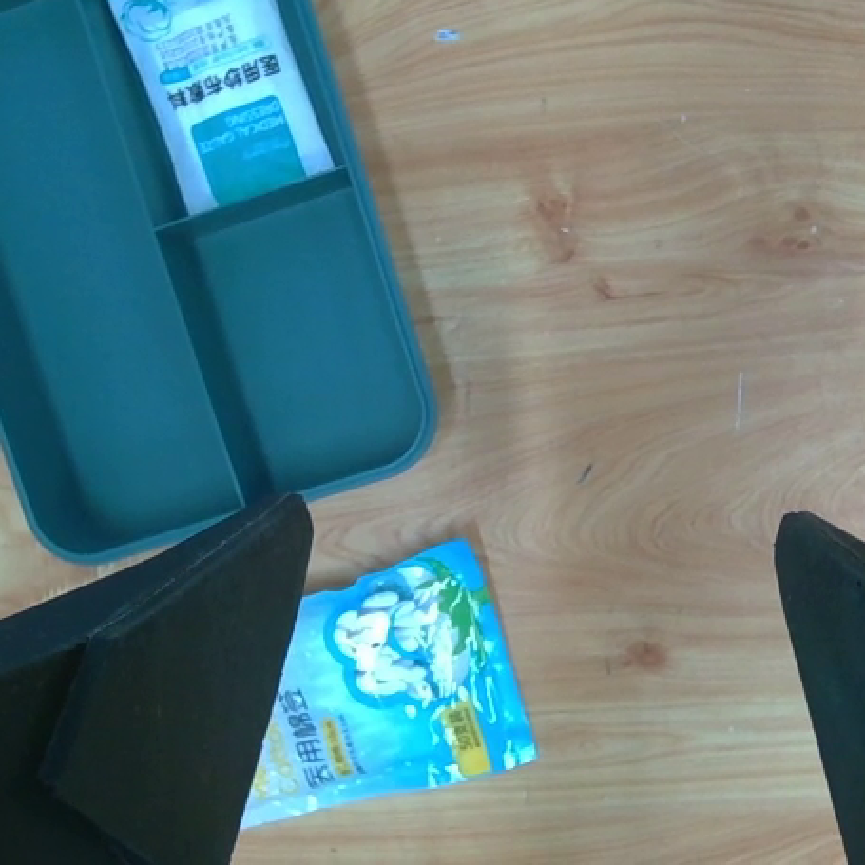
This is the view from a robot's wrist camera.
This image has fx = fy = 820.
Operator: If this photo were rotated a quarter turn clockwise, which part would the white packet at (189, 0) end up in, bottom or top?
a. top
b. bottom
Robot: a.
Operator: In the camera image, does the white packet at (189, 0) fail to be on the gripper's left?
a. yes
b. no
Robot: b.
